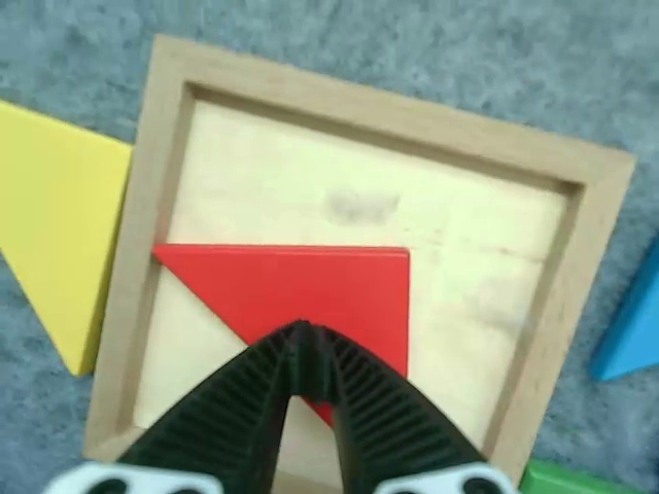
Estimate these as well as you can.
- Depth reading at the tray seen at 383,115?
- 11.0 centimeters
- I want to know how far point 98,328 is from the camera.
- 12.8 centimeters
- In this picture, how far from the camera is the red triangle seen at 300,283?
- 11.8 centimeters
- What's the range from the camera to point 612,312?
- 11.8 centimeters
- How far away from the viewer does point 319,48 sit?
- 11.5 centimeters
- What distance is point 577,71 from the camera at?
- 10.9 centimeters
